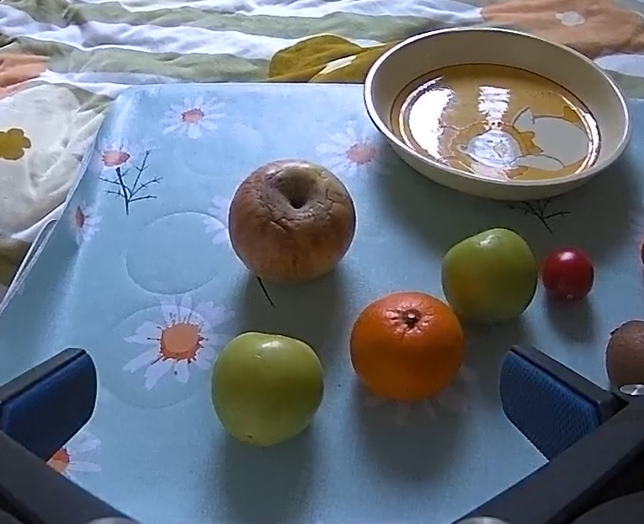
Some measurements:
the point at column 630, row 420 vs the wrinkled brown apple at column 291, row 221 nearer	the point at column 630, row 420
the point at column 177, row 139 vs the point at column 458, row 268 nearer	the point at column 458, row 268
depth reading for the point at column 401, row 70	49 centimetres
